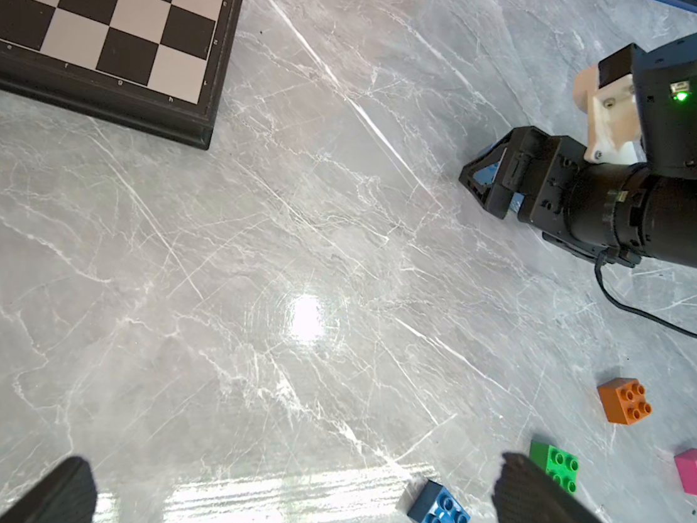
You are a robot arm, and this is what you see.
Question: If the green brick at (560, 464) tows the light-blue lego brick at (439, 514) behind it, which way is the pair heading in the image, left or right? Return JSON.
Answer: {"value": "right"}

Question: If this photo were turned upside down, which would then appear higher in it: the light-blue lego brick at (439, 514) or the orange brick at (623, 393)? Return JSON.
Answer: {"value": "the light-blue lego brick"}

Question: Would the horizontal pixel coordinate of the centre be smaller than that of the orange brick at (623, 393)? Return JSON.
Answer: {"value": "yes"}

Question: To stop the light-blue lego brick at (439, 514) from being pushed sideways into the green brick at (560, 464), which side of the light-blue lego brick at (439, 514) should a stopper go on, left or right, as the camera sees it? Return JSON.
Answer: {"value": "right"}

